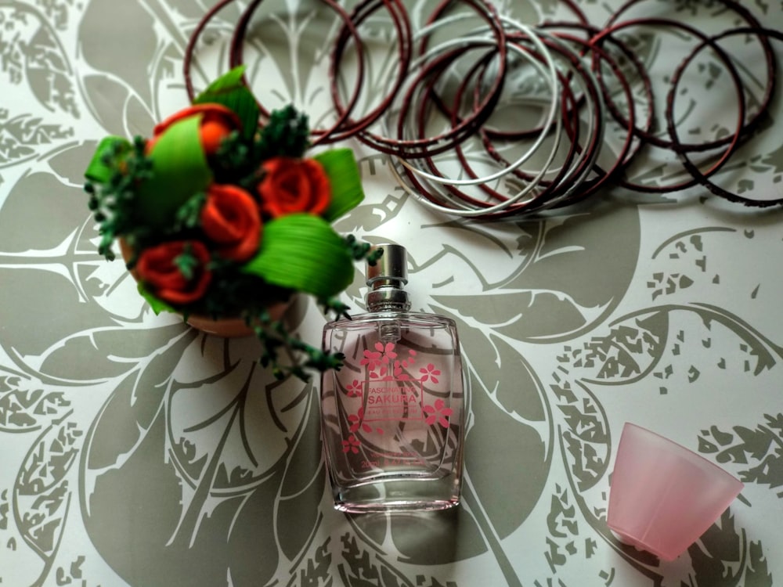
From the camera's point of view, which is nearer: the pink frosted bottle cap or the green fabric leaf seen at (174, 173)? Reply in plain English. It looks like the green fabric leaf is nearer.
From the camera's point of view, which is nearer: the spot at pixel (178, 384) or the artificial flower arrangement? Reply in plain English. It looks like the artificial flower arrangement is nearer.
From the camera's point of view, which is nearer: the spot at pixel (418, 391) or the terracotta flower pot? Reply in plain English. It looks like the terracotta flower pot is nearer.
